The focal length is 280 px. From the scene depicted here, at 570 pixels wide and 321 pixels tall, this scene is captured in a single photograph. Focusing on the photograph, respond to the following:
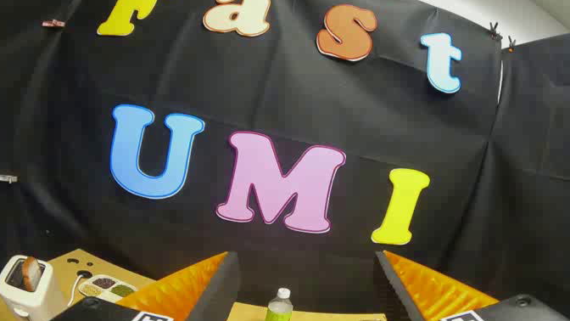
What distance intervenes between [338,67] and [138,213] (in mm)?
874

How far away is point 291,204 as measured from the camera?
85.0 cm

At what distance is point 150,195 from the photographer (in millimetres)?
837

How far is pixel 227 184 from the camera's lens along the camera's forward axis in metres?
0.84

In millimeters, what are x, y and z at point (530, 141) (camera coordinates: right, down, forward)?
(916, -67, 742)

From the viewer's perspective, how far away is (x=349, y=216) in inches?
33.43

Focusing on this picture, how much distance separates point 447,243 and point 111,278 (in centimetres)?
118.9

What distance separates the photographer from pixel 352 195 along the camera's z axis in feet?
2.79

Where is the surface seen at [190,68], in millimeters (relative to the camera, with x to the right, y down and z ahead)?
(-319, -341, 836)

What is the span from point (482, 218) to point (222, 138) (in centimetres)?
99.5

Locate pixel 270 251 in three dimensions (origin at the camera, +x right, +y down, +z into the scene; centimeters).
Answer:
(-5.2, 33.3, 84.3)

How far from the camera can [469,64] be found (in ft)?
2.89

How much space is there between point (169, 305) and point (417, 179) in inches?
36.12

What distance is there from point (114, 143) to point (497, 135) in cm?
143.8

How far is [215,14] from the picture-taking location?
33.24 inches

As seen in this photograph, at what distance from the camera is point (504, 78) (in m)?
0.88

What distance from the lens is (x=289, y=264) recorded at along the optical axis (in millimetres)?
845

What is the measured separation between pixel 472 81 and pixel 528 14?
1.15 meters
